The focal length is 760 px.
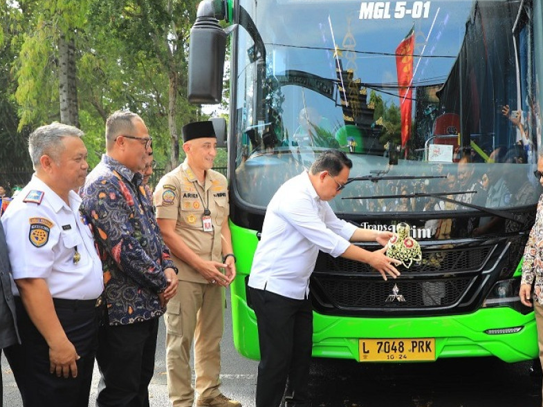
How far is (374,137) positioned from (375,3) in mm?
903

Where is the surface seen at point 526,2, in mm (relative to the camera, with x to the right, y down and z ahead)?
(1695, -1343, 4941)

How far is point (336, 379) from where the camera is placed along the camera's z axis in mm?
6037

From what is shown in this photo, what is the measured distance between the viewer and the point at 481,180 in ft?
15.8

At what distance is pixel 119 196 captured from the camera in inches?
155

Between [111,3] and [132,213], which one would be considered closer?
[132,213]

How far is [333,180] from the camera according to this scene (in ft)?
14.7

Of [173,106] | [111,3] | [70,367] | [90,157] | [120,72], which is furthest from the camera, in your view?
[90,157]

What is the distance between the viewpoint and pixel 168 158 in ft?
87.9

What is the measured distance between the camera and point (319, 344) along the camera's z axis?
491 cm

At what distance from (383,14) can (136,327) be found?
8.40ft

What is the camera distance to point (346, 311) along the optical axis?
4846 millimetres

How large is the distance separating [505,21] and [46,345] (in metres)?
3.44

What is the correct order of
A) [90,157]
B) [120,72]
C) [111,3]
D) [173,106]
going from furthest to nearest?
[90,157], [120,72], [173,106], [111,3]

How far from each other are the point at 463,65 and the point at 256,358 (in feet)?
7.78

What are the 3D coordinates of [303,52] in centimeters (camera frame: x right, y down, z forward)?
(21, -100, 505)

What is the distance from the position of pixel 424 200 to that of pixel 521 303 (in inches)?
35.6

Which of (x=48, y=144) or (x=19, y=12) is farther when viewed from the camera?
(x=19, y=12)

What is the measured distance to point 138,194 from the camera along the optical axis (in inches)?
163

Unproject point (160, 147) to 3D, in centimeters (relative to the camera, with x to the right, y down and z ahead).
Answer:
(-355, -181, 2492)

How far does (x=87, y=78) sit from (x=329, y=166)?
1705 cm

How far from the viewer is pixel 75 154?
3.65 metres

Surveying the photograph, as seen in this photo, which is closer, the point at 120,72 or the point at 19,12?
the point at 19,12
